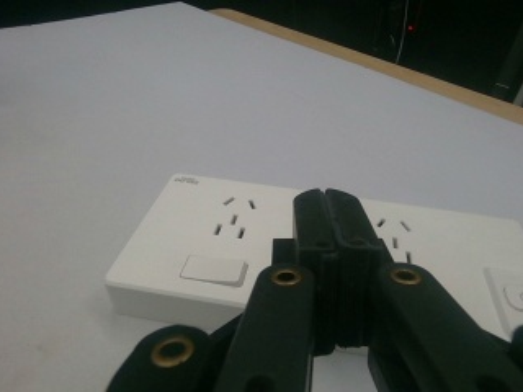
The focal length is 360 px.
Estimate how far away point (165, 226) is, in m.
0.193
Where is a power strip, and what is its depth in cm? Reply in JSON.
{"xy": [260, 229], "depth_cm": 19.5}
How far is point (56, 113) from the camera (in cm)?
32.2
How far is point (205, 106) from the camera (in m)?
0.351
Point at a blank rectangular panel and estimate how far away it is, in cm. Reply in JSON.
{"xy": [213, 270], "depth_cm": 17.0}
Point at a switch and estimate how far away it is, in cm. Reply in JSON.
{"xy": [520, 298], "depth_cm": 16.6}
